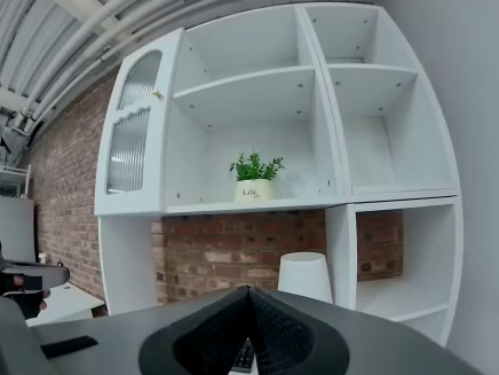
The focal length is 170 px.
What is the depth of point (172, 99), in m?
0.417
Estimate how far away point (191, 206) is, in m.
0.378
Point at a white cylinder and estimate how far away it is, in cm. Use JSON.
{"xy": [306, 274], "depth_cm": 36.4}
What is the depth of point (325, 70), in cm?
32.8
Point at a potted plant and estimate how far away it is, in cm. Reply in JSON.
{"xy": [254, 176], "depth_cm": 49.8}
